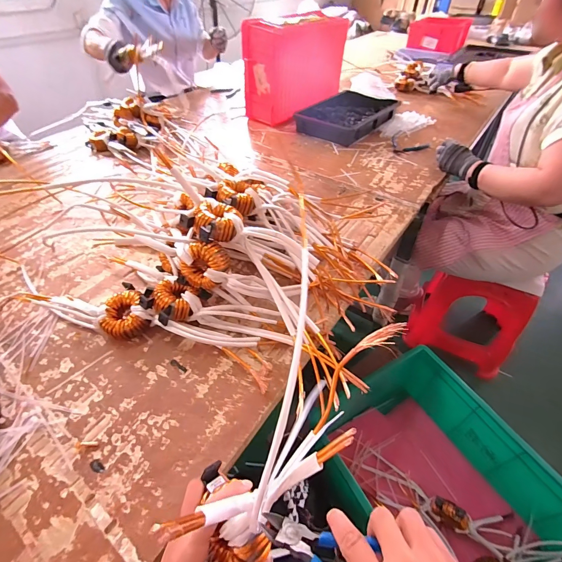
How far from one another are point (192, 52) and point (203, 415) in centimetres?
158.6

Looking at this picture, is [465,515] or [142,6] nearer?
[465,515]

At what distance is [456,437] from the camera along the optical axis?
2.906 ft

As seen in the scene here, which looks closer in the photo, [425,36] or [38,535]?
[38,535]

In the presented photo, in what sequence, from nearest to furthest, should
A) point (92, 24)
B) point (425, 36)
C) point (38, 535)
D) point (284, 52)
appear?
point (38, 535)
point (284, 52)
point (92, 24)
point (425, 36)

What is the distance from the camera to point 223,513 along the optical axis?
244 millimetres

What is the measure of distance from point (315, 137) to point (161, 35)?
0.815 metres

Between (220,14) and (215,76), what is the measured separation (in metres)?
0.893

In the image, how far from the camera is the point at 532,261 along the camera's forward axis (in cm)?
87.8

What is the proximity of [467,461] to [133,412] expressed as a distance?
89.0 centimetres

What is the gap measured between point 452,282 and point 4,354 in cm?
121.8

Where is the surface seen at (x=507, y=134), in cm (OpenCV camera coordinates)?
(60.2, -39.0, 84.1)

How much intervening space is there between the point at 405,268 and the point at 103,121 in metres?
1.100

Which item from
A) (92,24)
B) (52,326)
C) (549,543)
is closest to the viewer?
(52,326)

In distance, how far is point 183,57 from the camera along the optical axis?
1.381 m

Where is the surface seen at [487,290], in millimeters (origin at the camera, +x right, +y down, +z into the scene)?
(691, 30, 1056)

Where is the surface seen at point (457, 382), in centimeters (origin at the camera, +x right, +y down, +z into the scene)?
(46.4, 26.7, 83.2)

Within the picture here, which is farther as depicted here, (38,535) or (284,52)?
(284,52)

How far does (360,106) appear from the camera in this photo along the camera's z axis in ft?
3.855

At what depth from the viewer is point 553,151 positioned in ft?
2.278

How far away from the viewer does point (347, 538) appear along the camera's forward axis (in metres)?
0.250

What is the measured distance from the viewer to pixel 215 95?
54.80 inches

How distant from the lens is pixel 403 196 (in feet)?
2.641
